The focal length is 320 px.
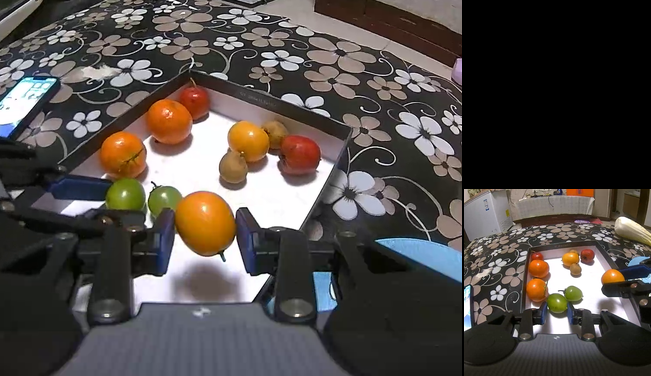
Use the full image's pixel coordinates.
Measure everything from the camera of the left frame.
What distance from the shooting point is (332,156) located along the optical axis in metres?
0.272

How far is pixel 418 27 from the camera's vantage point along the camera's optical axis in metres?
1.285

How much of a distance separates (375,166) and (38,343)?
291 mm

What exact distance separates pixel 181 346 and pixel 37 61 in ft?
1.724

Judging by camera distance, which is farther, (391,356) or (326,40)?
(326,40)

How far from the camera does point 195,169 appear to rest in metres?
0.276

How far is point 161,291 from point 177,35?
39.4 cm

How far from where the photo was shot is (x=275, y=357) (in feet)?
0.159

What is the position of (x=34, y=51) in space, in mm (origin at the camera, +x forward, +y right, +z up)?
(440, -337, 224)

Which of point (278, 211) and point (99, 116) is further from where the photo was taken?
point (99, 116)

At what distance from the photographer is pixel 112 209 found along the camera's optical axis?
20.5cm

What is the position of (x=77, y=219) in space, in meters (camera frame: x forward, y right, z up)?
(0.155, -0.079, -0.019)

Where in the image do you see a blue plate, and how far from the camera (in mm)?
[458, 268], 179 mm

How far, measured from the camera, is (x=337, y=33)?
4.804ft

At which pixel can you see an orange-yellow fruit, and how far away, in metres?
[205, 223], 0.140 metres

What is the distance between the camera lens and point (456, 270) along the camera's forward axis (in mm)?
180

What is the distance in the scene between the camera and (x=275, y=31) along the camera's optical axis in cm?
46.0

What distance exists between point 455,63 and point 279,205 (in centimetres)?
153.8
